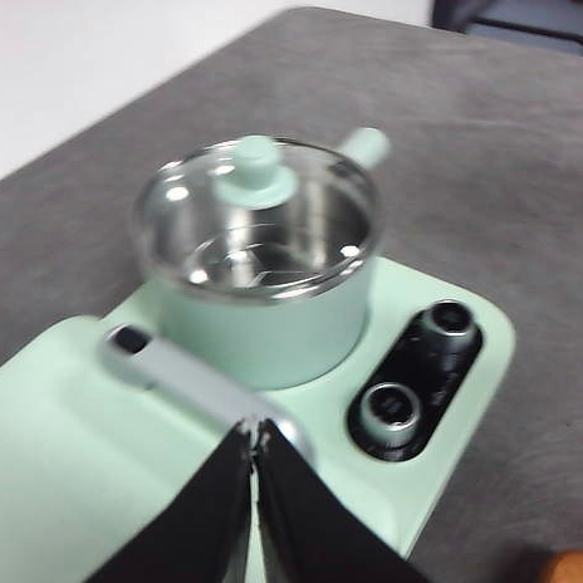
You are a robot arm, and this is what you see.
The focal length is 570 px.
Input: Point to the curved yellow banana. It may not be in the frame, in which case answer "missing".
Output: missing
Input: Where in the image do you see the flat griddle lid, and how far from the camera (in inches)? It may not be in the frame, in which case answer "missing".
Output: 32,465, 12.2 in
